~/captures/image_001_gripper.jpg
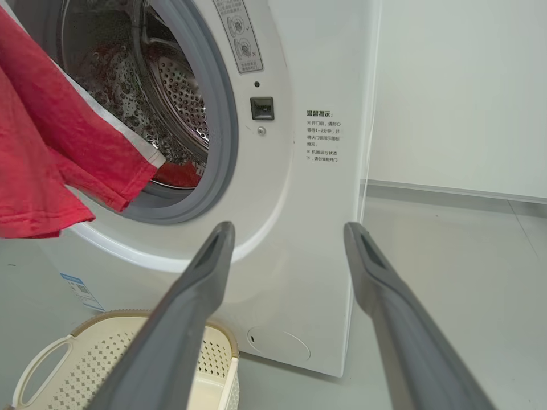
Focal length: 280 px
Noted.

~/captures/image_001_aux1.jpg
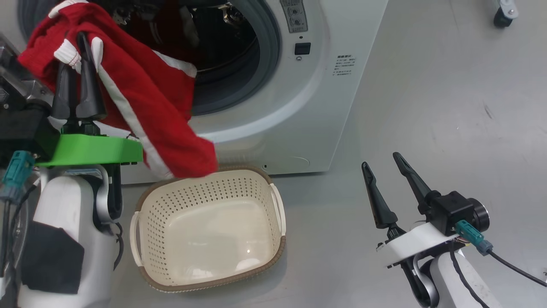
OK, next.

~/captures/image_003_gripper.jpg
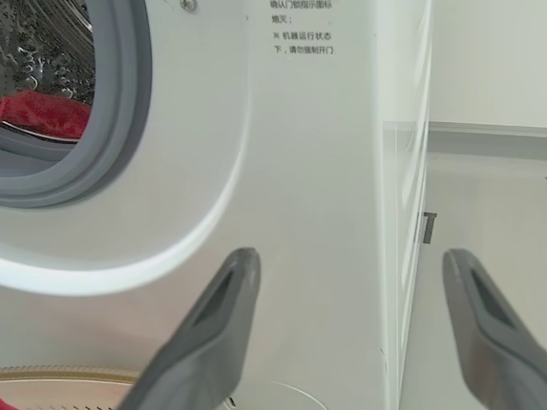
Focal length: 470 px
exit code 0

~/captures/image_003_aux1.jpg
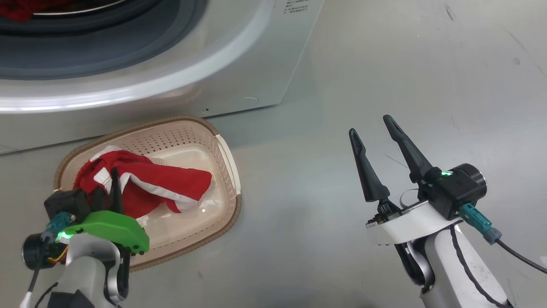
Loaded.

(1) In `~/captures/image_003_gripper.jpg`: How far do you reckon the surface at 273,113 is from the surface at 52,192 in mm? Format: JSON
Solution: {"result_mm": 205}
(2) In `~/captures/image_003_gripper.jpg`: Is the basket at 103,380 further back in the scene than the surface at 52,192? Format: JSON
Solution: {"result": true}
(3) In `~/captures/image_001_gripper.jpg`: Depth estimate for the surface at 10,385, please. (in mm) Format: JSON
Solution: {"result_mm": 498}
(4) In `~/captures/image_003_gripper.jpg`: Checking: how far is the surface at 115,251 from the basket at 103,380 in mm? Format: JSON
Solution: {"result_mm": 143}
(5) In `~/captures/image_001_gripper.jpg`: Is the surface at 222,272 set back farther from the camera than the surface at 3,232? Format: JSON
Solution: {"result": false}
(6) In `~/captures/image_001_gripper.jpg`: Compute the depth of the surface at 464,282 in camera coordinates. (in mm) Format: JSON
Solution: {"result_mm": 626}
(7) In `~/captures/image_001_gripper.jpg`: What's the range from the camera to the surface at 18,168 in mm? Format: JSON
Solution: {"result_mm": 218}
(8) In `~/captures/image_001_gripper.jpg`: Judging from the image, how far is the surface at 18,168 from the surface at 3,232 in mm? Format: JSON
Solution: {"result_mm": 52}
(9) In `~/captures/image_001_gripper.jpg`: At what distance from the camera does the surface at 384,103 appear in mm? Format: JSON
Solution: {"result_mm": 772}
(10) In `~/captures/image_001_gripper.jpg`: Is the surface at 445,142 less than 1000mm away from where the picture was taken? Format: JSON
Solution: {"result": true}
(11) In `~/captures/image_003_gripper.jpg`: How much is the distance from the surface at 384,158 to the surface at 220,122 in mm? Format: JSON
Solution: {"result_mm": 100}
